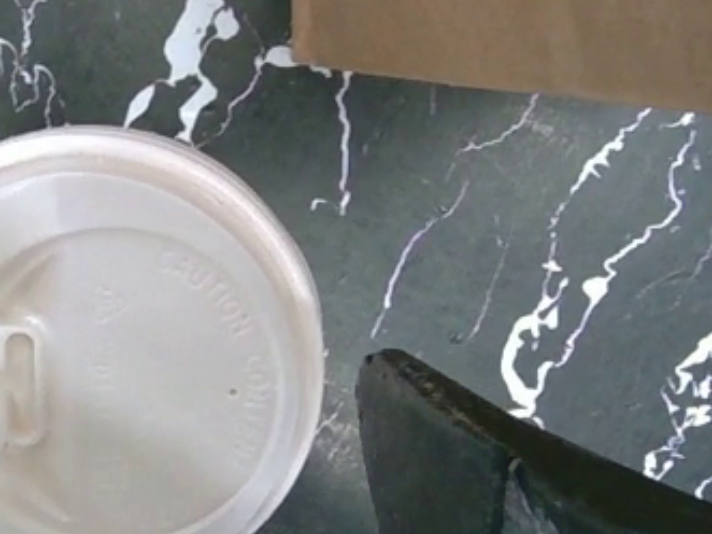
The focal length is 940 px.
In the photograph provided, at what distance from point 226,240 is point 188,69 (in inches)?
4.73

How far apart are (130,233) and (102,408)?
0.103ft

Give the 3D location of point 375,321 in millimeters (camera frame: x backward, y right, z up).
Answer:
(-292, 4, -17)

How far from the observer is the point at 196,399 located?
16.3cm

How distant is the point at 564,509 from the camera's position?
0.09 meters

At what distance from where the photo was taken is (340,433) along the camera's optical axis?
0.976 ft

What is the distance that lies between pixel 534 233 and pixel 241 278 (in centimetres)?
15.2

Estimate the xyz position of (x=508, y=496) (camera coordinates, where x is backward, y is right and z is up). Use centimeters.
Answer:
(-9.9, 1.4, -2.3)

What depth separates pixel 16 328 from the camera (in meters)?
0.15

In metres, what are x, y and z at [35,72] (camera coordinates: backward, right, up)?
(-0.256, -0.092, 0.056)

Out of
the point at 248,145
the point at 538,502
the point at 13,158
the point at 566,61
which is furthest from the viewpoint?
the point at 248,145

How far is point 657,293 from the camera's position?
30.7 centimetres

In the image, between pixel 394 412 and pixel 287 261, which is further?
pixel 287 261

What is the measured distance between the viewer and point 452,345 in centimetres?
29.8

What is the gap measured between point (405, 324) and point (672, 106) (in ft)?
0.62

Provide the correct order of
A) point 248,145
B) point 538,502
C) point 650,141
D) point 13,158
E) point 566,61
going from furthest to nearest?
point 650,141
point 248,145
point 13,158
point 566,61
point 538,502

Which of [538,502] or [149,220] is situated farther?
[149,220]

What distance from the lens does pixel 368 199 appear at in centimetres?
28.3

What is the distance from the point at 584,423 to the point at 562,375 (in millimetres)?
17

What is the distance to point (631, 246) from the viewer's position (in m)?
0.30

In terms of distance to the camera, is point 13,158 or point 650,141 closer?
point 13,158

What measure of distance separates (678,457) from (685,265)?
61mm

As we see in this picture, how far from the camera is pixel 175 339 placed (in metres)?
0.16
